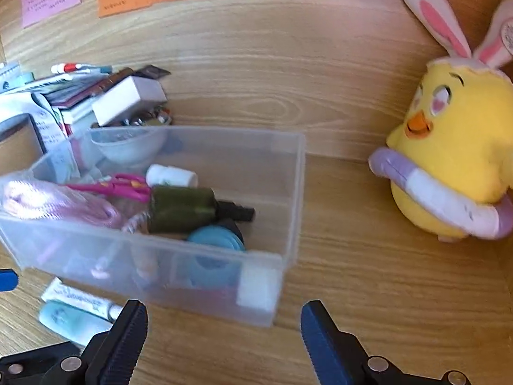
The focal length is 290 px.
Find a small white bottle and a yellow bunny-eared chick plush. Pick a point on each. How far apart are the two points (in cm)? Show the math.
Small white bottle: pixel (171, 176), depth ≈ 28.5 cm
Yellow bunny-eared chick plush: pixel (458, 157), depth ≈ 16.4 cm
Gap in the image plane ≈ 23.4 cm
Depth gap = 28.5 − 16.4 = 12.1 cm
Distance = √(gap in the image plane² + depth gap²) = √(23.4² + 12.1²) = 26.3 cm
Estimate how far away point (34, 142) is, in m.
0.299
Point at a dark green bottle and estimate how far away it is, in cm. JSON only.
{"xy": [181, 209], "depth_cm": 22.7}
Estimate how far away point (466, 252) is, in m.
0.218
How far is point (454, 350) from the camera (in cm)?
15.2
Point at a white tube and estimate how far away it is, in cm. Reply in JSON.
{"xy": [82, 296], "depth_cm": 20.6}
